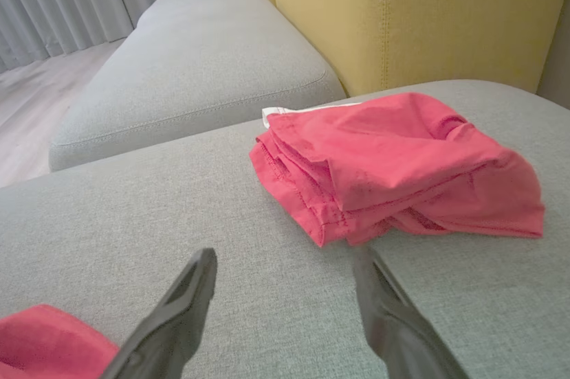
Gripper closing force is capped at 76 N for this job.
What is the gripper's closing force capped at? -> 76 N
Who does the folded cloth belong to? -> The photo doesn't show who owns it, so I can't tell.
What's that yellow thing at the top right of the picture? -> It looks like a yellow upholstered part of the sofa, with a stitched seam.
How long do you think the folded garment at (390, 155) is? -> 16.7 cm
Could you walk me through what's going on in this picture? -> A two-fingered gripper is reaching over a light grey upholstered surface, where a bundle of pinkish-red fabric lies loosely folded. Another piece of similar fabric pokes in at the lower left. Behind them are more grey upholstery, a yellow upholstered section, and a bit of pale floor with a curtain.
